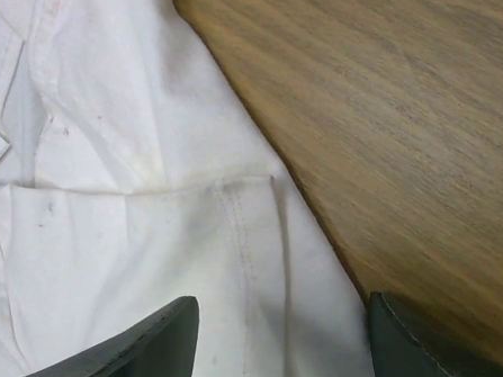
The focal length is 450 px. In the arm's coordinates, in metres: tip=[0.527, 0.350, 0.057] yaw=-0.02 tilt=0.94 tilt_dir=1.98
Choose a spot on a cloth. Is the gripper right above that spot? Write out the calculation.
Cloth: pixel (111, 187)
Spot straight below the gripper: (295, 299)
Offset right in the picture ≈ -0.093 m
Offset up in the picture ≈ 0.044 m
Picture right, in the arm's axes = (cos(yaw), sin(yaw)) = (cos(-0.02), sin(-0.02)) = (1.000, -0.020)
Picture up, in the arm's axes = (-sin(yaw), cos(yaw)) = (0.020, 1.000)
Move = offset right · picture right + offset up · picture up = -0.093 · (1.000, -0.020) + 0.044 · (0.020, 1.000) = (-0.092, 0.046) m
New position = tip + move = (0.527, 0.350) + (-0.092, 0.046) = (0.435, 0.396) m
Distance to move = √((-0.092)² + 0.046²) = 0.103 m
Lined up (within 0.02 m)? 0.103 ≥ 0.02, so no
